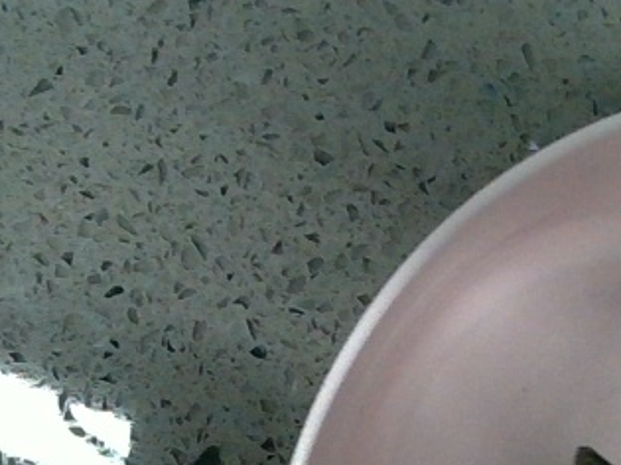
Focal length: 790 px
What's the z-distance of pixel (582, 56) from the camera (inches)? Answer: 5.1
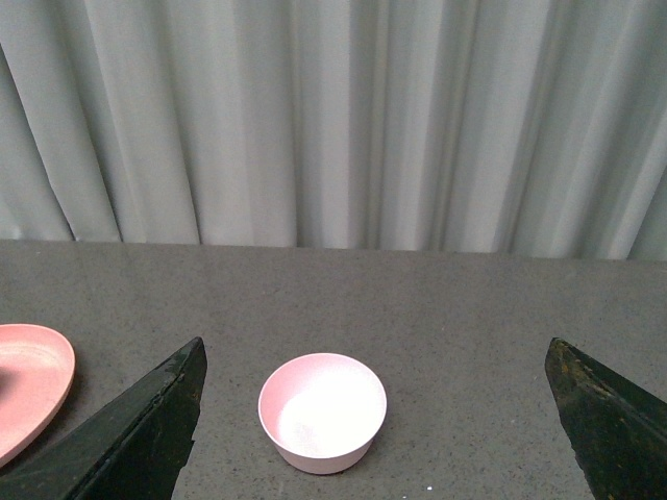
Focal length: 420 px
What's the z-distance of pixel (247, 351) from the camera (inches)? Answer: 20.2
